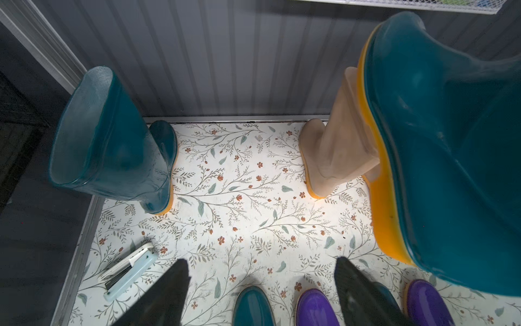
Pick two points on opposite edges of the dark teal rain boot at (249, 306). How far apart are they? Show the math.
Actual size ≈ 6.8 cm
Edge pixels: (235, 306), (270, 306)
Size in the image = 270 - 235 = 35 px
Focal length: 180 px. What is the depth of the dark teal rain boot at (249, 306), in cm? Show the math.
Distance from the camera = focal length * actual size / size in the image = 180 * 6.8 / 35 = 35.0 cm
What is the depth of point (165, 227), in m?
0.430
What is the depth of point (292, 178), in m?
0.513
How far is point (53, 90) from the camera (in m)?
0.404
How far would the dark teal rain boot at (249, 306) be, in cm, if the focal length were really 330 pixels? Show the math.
Distance from the camera = focal length * actual size / size in the image = 330 * 6.8 / 35 = 64.1 cm
